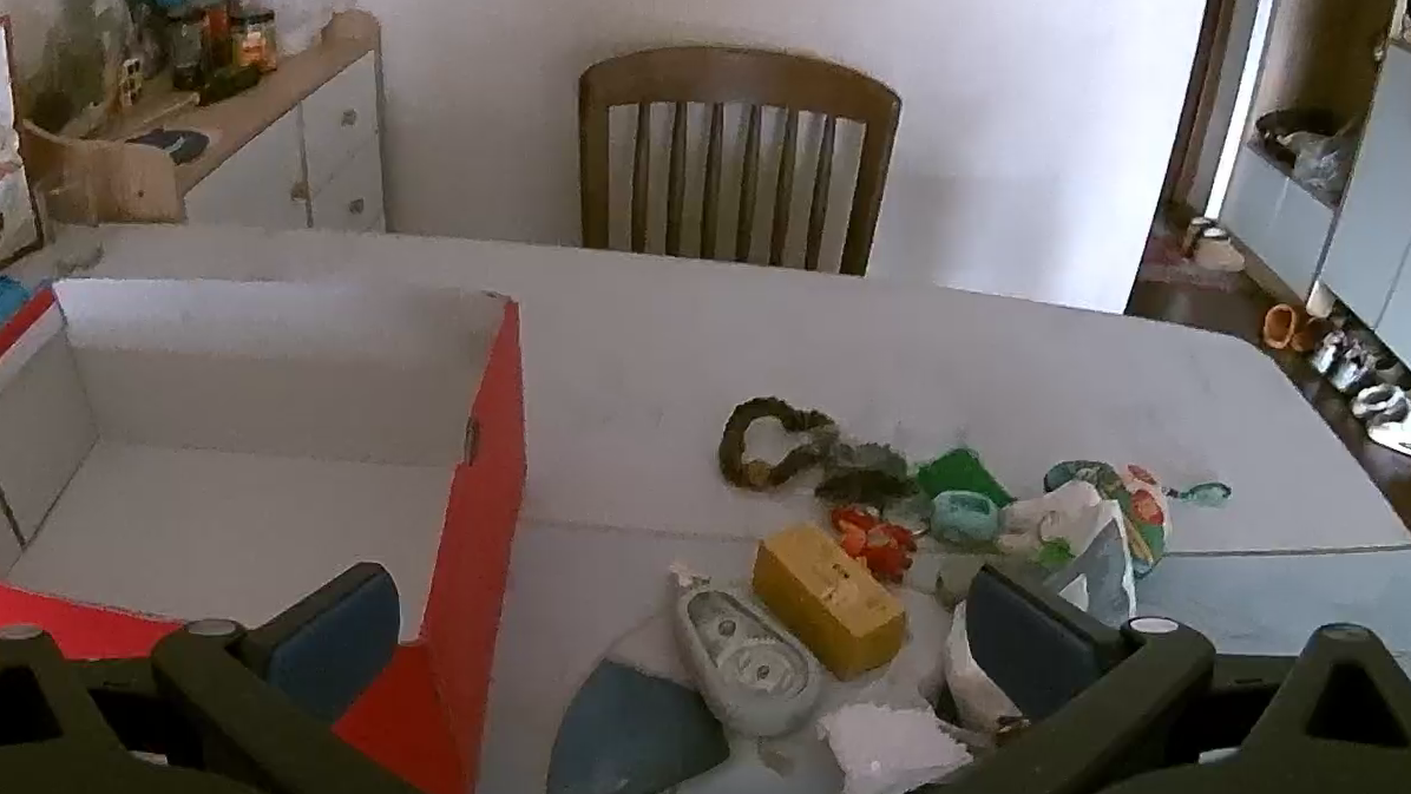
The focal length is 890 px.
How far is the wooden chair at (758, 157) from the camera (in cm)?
124.1
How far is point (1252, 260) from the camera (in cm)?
256.7
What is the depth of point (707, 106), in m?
1.22
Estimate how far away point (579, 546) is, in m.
0.43
